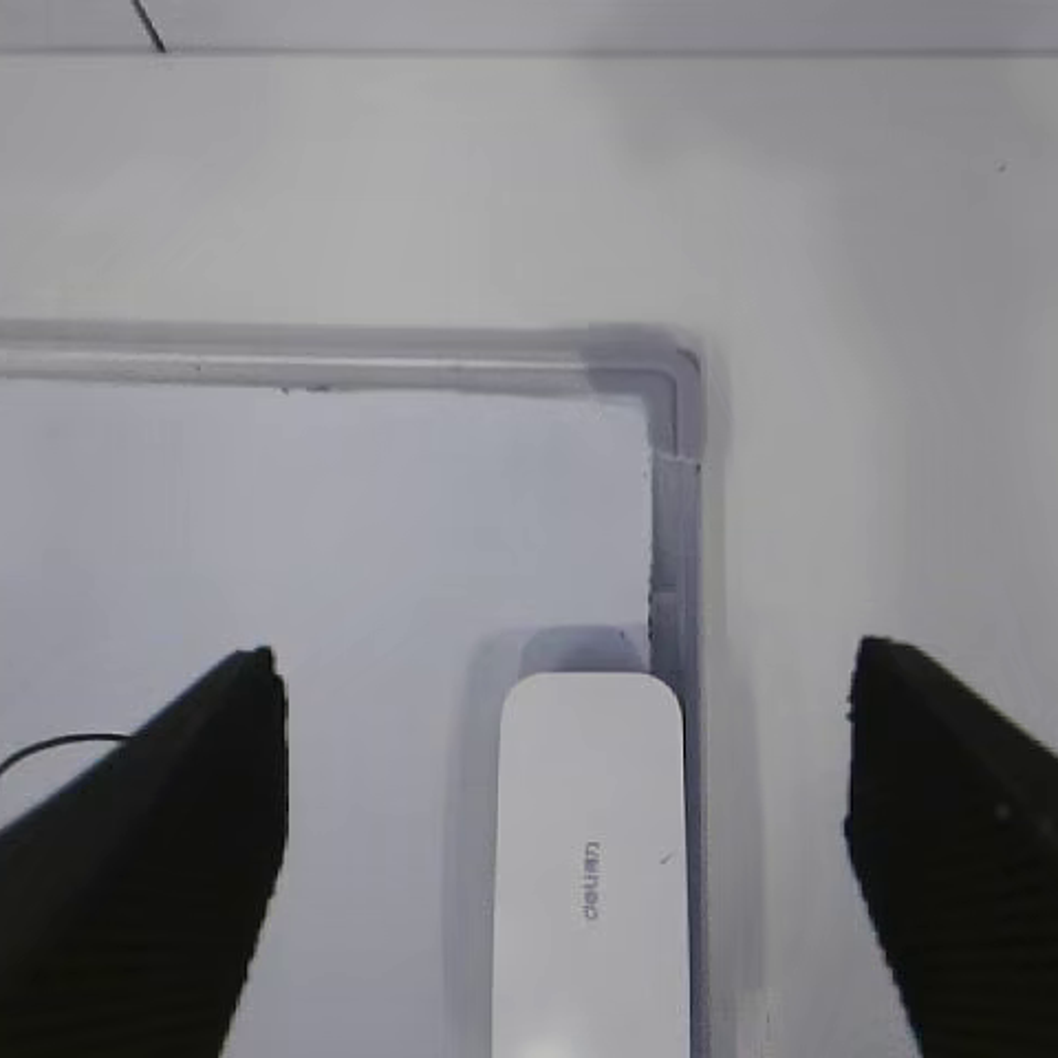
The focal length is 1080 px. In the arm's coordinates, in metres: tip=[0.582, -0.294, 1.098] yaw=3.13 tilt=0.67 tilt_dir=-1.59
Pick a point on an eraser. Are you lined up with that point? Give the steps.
Eraser: pixel (591, 856)
Spot straight below the gripper: (545, 745)
Offset right in the image ≈ 0.016 m
Offset up in the image ≈ -0.038 m
Image right, in the arm's axes = (cos(yaw), sin(yaw)) = (cos(3.13), sin(3.13)) = (-1.000, 0.012)
Image up, in the arm's axes = (-sin(yaw), cos(yaw)) = (-0.012, -1.000)
Move = offset right × image right + offset up × image up = 0.016 × (-1.000, 0.012) + (-0.038) × (-0.012, -1.000) = (-0.016, 0.038) m
Target = tip + move = (0.582, -0.294) + (-0.016, 0.038) = (0.566, -0.256) m
Distance to move = √((-0.016)² + 0.038²) = 0.041 m
Lined up (within 0.02 m)? 0.041 ≥ 0.02, so no
